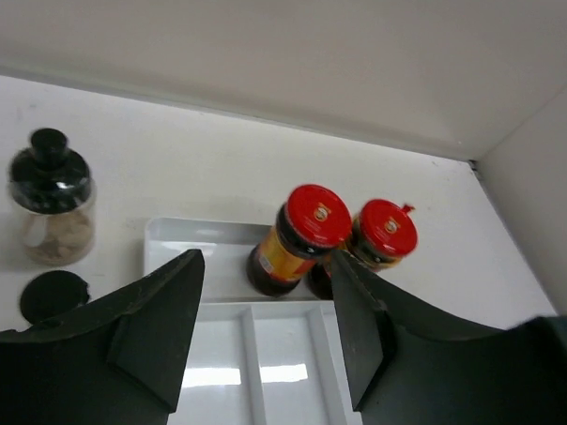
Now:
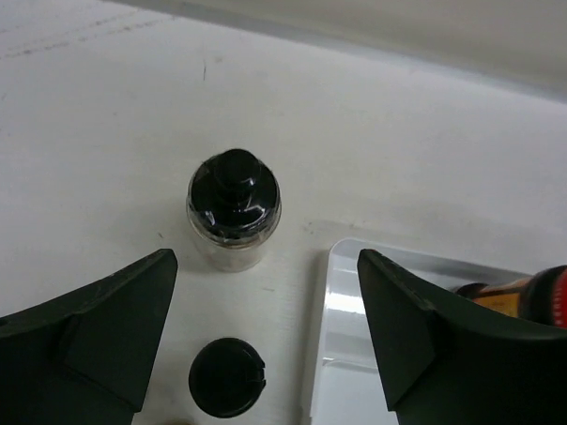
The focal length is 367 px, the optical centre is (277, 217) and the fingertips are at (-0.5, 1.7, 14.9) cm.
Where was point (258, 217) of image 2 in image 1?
[73, 184]
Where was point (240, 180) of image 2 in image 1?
[53, 149]
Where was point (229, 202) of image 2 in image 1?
[46, 171]
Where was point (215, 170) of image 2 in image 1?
[32, 146]
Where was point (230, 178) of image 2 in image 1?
[44, 146]
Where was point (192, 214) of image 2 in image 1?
[13, 186]
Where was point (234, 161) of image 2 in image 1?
[46, 134]
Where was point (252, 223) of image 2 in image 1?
[67, 188]
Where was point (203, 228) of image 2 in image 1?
[23, 197]
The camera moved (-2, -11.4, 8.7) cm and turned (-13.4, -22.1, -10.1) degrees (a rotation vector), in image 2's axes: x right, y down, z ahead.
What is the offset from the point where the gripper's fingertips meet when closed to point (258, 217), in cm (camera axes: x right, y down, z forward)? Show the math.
Same point in image 1: (73, 184)
Lens distortion: small
Without the rotation = (73, 184) rotated by (13.4, 22.1, 10.1) degrees = (241, 81)
Shift in y = 81 - 217 = -136 px
Pixels from centre = 81 - 217 = -136 px
Depth = (focal length * move down - pixels from centre * move ahead) / shift = (367 * (-11.4) - (-136) * 8.7) / (-136) = (-4183.8 - (-1183.2)) / (-136) = -3000.6 / (-136) = 22.1 cm
Right of the camera = (x - centre x) * depth / focal length = (258 - 277) * 22.1 / 367 = -1.1 cm
Down from the camera = (y - centre y) * depth / focal length = (217 - 217) * 22.1 / 367 = 0.0 cm
From the fingertips = (right, down, depth) - fingertips = (-1.1, 0.0, 22.1) - (-0.5, 1.7, 14.9) = (-0.6, -1.7, 7.2) cm
Would closing now pinch that exact spot? no
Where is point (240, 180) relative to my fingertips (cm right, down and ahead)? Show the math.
Same point in image 1: (53, 149)
Lens distortion: small
Without the rotation = (53, 149) rotated by (13.4, 22.1, 10.1) degrees = (228, 45)
Shift in y = 45 - 180 = -135 px
Pixels from centre = 45 - 217 = -172 px
Depth = (focal length * move down - pixels from centre * move ahead) / shift = (367 * (-11.4) - (-172) * 8.7) / (-135) = (-4183.8 - (-1496.4)) / (-135) = -2687.4 / (-135) = 19.9 cm
Right of the camera = (x - centre x) * depth / focal length = (240 - 277) * 19.9 / 367 = -2.0 cm
Down from the camera = (y - centre y) * depth / focal length = (180 - 217) * 19.9 / 367 = -2.0 cm
From the fingertips = (right, down, depth) - fingertips = (-2.0, -2.0, 19.9) - (-0.5, 1.7, 14.9) = (-1.5, -3.7, 5.0) cm
Would closing now pinch that exact spot? no
